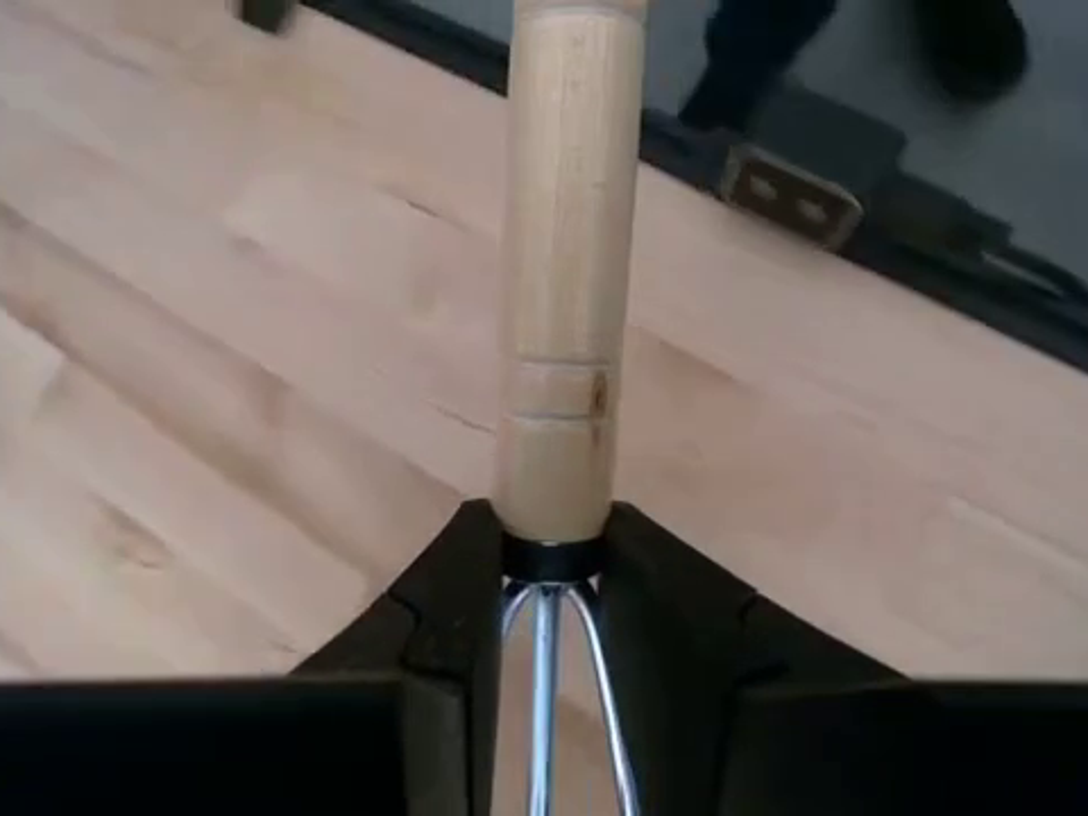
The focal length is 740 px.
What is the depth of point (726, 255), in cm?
28.0
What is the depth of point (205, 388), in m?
0.330
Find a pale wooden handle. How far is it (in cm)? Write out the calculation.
Location: (576, 64)
Edges: (507, 268), (627, 273)
Size in the image = sqrt((627 - 507)**2 + (273 - 268)**2) = 120 px
Actual size ~ 1.6 cm
Distance from the camera = focal length * actual size / size in the image = 740 * 1.6 / 120 = 9.9 cm
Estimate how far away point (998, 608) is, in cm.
25.0
